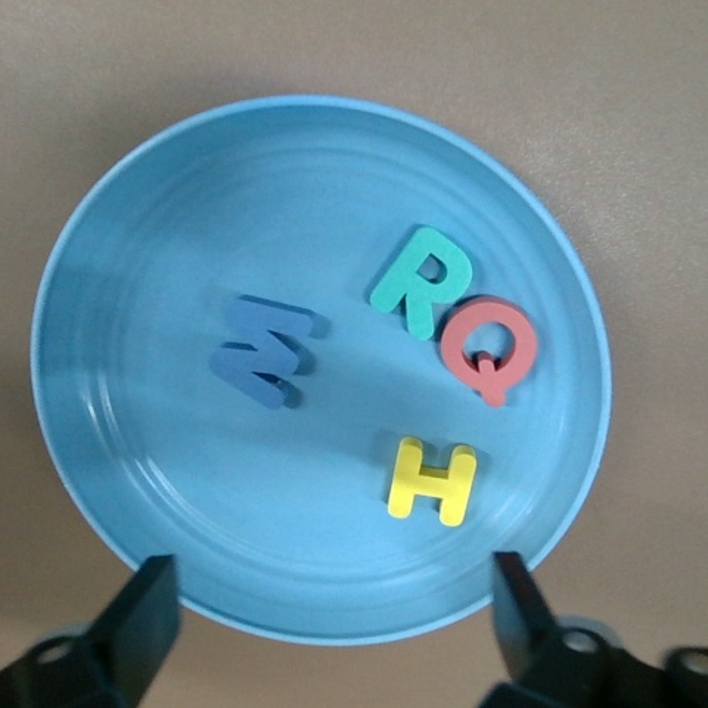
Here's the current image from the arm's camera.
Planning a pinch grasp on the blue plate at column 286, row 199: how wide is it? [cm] 19.4 cm.
